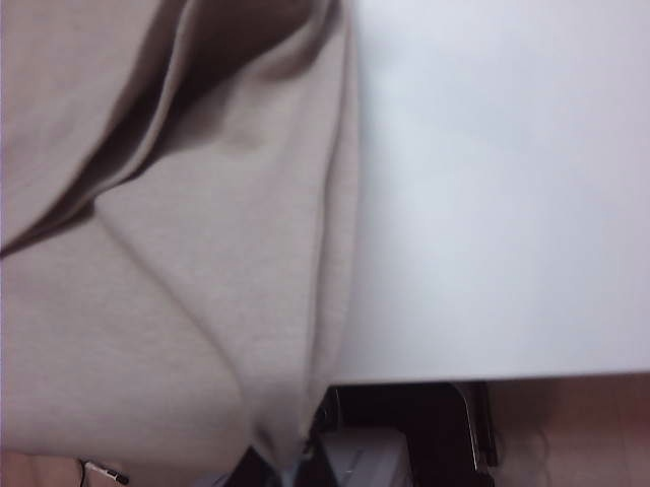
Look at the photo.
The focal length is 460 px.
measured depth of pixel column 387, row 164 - 0.139 meters
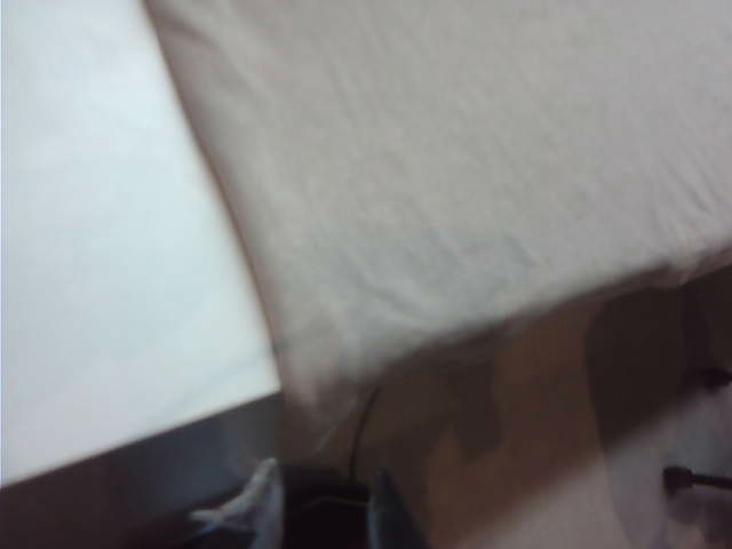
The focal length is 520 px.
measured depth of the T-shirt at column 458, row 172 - 0.223 meters
